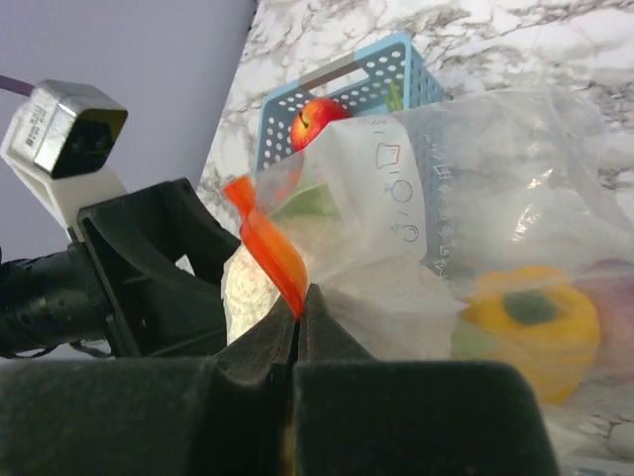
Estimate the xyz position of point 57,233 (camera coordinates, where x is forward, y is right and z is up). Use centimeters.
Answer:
(65.3, -44.4, 1.1)

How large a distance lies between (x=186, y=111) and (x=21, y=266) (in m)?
0.569

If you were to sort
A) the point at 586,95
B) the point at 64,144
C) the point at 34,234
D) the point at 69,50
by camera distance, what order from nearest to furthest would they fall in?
the point at 64,144 < the point at 586,95 < the point at 69,50 < the point at 34,234

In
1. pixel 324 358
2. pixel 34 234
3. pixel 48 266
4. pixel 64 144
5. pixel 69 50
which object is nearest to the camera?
pixel 324 358

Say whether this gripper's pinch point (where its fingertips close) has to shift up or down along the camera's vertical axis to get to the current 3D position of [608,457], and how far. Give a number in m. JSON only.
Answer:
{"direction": "down", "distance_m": 0.132}

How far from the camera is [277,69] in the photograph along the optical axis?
62.2 cm

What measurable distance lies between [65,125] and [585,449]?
0.387 metres

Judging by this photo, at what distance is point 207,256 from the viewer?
255 mm

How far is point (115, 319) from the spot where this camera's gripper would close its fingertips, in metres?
0.113

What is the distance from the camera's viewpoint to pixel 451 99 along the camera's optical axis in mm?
401

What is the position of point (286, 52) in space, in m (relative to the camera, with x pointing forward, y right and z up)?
(0.614, -0.052, 0.298)

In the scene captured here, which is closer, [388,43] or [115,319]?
[115,319]

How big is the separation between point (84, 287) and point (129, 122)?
55.8 centimetres

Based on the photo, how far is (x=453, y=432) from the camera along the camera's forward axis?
0.030 meters

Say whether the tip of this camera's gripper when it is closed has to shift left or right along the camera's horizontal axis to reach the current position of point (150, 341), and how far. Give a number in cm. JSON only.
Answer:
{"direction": "left", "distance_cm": 8.3}

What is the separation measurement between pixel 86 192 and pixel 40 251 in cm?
54.9

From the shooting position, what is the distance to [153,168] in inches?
28.46

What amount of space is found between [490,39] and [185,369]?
17.55 inches

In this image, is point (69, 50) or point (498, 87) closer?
point (498, 87)

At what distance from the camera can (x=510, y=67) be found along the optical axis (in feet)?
1.191

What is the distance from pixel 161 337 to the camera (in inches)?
8.23

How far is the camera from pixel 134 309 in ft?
0.654

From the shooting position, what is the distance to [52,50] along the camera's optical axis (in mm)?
577

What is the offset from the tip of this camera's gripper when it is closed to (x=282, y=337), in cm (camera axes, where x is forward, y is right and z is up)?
(-5.7, -0.3, -0.3)

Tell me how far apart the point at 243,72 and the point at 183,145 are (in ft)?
0.587

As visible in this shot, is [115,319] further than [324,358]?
Yes

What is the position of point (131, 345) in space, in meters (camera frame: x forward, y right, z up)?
(0.196, -0.096, -0.054)
